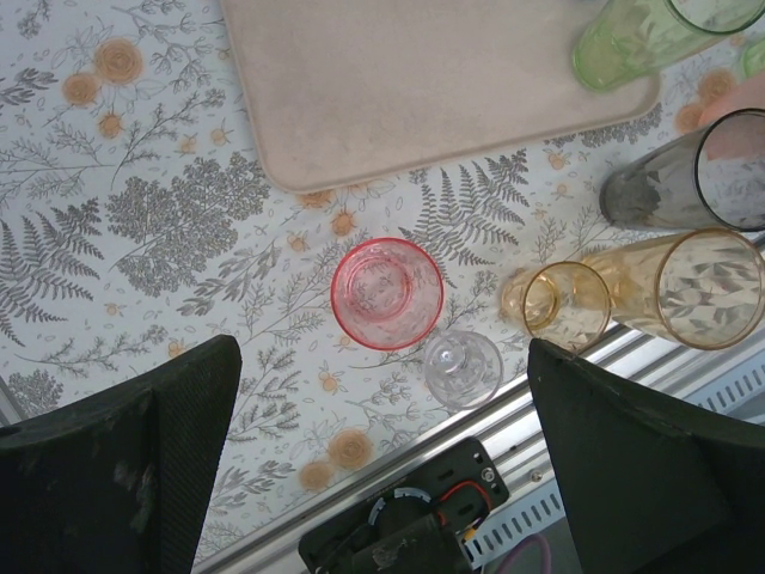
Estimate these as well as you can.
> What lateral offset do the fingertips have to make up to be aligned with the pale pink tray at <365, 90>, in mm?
That's 17 mm left.
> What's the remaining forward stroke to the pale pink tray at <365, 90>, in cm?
About 33 cm, forward only.
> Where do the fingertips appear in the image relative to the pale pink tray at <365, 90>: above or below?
The fingertips appear below the pale pink tray at <365, 90> in the image.
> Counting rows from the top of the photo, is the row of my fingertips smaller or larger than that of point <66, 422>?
The row number is smaller for the fingertips.
